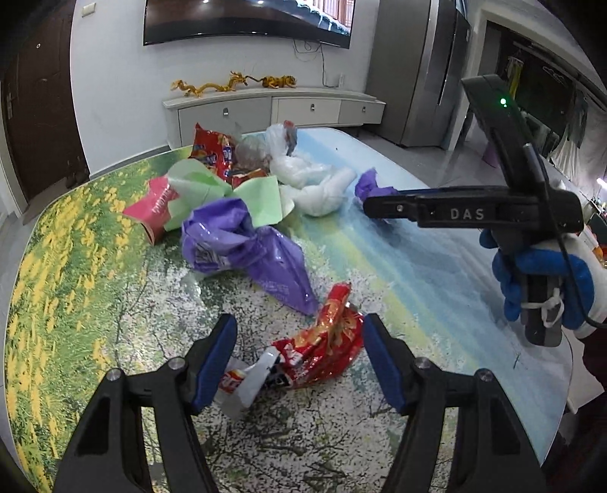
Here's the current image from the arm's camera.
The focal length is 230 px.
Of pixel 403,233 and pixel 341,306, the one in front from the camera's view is pixel 341,306.
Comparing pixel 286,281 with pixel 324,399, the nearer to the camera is pixel 324,399.
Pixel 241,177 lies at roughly 0.204 m from the camera.
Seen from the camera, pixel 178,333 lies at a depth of 0.127 m.
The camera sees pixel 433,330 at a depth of 0.144 m.
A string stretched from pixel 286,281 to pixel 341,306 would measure 0.036 m.
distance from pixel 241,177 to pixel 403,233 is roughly 0.165 m
